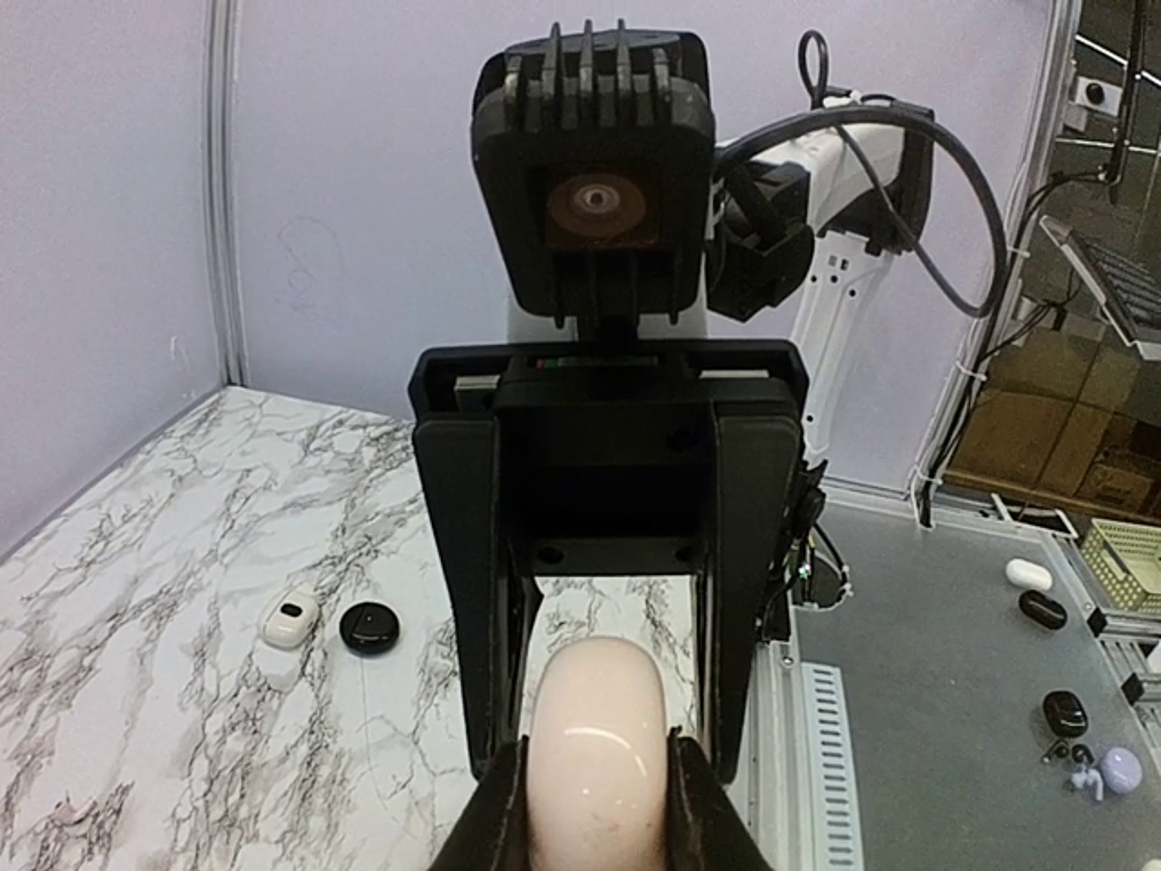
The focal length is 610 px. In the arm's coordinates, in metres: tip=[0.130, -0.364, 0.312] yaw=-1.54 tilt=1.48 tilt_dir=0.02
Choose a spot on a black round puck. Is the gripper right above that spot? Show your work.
Black round puck: pixel (369, 626)
Where the gripper would land: (597, 766)
Offset right in the picture: about -0.147 m
Offset up in the picture: about 0.271 m
Picture right, in the arm's axes = (cos(yaw), sin(yaw)) = (cos(-1.54), sin(-1.54)) = (0.031, -1.000)
Picture up, in the arm's axes = (-sin(yaw), cos(yaw)) = (1.000, 0.031)
Move = offset right * picture right + offset up * picture up = -0.147 * (0.031, -1.000) + 0.271 * (1.000, 0.031) = (0.266, 0.155) m
New position = tip + move = (0.130, -0.364) + (0.266, 0.155) = (0.396, -0.209) m
Distance to move = sqrt(0.266^2 + 0.155^2) = 0.308 m
Lined up (within 0.02 m)? 0.308 >= 0.02, so no
